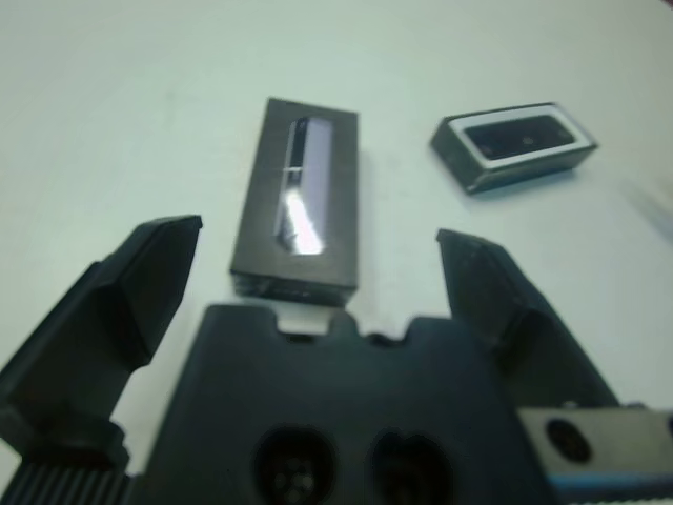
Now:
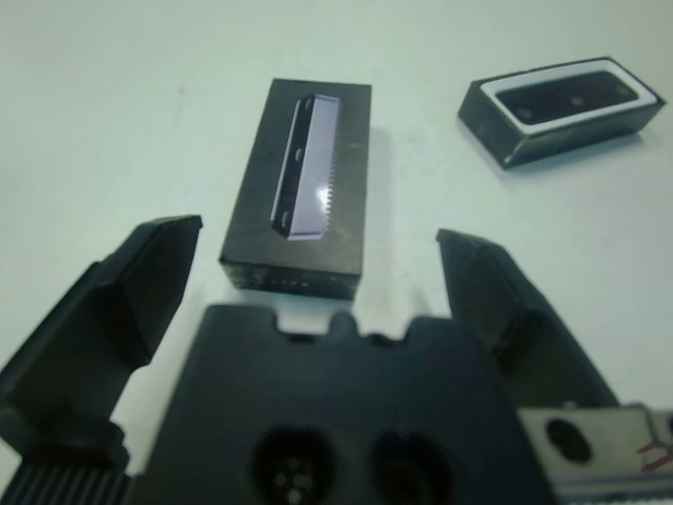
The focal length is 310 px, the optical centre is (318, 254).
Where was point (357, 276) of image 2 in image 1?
[353, 288]
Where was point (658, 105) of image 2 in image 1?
[592, 148]
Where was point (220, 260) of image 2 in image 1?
[229, 271]
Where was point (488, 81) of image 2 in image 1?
[456, 118]
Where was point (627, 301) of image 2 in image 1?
[564, 311]
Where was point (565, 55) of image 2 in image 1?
[516, 96]
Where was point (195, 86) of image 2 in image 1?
[183, 94]
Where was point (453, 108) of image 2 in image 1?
[424, 138]
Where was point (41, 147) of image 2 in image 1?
[17, 144]
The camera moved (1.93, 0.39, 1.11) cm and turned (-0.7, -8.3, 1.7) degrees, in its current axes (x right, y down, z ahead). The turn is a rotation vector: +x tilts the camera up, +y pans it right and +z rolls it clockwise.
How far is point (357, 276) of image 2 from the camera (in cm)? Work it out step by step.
Same point in image 1: (353, 288)
Lens distortion: small
Without the rotation = (353, 288) rotated by (0.7, 8.3, -1.7) degrees = (400, 283)
Shift in x = 400 - 357 = 43 px
Pixels from centre = 400 - 318 = 82 px
Depth = (focal length * move right - pixels from centre * move ahead) / shift = (310 * 1.93 - 82 * 1.11) / 43 = (598.3 - 91.02) / 43 = 507.28 / 43 = 11.8 cm
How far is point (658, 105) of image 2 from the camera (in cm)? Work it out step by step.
Same point in image 1: (592, 148)
Lens distortion: too large to triangulate
Estimated depth ≈ 16.9 cm
